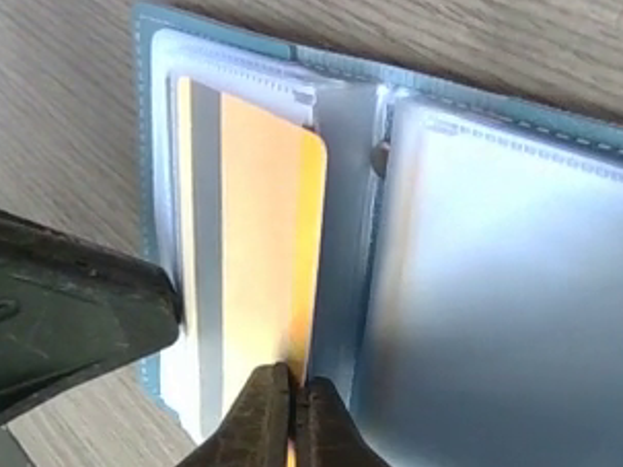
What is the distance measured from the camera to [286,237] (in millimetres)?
140

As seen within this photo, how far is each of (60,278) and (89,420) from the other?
0.105m

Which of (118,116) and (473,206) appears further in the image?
(118,116)

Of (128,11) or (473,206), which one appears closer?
(473,206)

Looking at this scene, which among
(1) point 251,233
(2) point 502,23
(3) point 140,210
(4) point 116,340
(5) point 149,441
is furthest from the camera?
(5) point 149,441

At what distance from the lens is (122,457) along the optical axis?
0.805 ft

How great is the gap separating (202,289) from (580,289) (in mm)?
87

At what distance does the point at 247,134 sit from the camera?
14.4 centimetres

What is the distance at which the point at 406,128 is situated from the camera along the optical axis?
0.124m

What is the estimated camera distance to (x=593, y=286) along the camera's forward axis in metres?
0.106

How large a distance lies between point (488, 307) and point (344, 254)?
28 millimetres

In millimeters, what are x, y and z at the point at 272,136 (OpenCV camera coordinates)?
(-7, -16, 138)

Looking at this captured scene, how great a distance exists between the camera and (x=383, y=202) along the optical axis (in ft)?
0.430

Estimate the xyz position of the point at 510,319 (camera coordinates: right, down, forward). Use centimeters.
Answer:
(2.9, 1.3, 11.6)

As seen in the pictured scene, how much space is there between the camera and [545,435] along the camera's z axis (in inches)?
4.50

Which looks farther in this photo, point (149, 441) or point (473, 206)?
point (149, 441)

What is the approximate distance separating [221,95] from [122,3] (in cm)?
6.3

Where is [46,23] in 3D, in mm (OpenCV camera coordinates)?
(-74, -58, 227)

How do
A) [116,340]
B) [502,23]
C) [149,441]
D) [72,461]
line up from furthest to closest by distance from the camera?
1. [72,461]
2. [149,441]
3. [116,340]
4. [502,23]

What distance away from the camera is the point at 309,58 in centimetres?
15.1

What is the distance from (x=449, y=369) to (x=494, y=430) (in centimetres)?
1.2

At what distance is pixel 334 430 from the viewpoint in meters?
0.107

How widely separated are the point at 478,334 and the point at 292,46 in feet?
0.220
